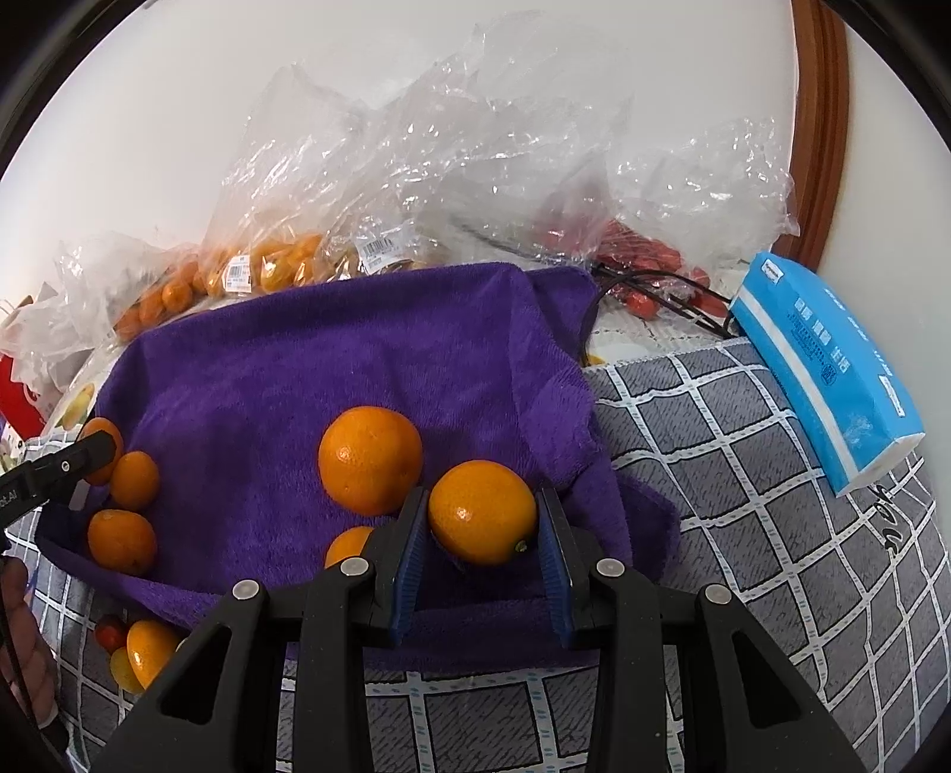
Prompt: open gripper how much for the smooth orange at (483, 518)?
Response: around 3.1cm

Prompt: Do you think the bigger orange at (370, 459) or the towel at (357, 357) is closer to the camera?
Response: the bigger orange

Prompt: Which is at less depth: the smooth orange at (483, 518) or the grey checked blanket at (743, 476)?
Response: the smooth orange

